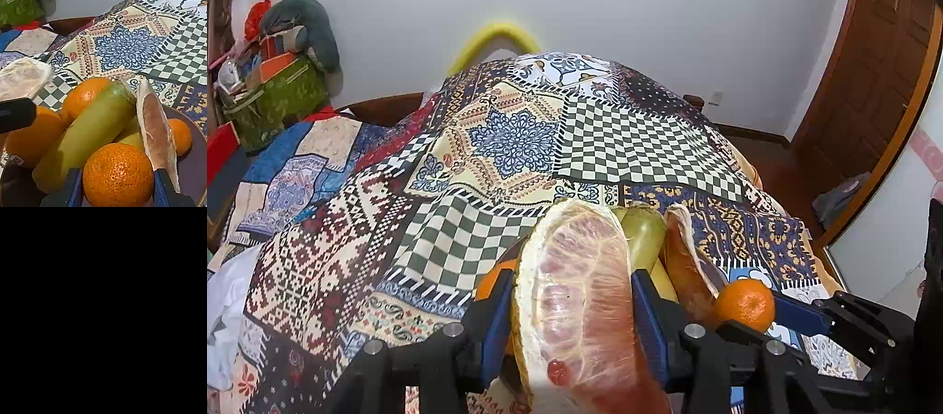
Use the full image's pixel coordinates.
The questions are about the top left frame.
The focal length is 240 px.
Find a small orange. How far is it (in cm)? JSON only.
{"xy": [181, 136], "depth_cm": 19.9}
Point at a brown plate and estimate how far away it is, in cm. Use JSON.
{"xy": [199, 167], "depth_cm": 18.6}
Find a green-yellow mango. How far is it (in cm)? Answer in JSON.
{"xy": [92, 136], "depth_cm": 18.3}
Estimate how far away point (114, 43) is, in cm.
41.8
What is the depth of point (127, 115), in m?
0.18
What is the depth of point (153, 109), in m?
0.17
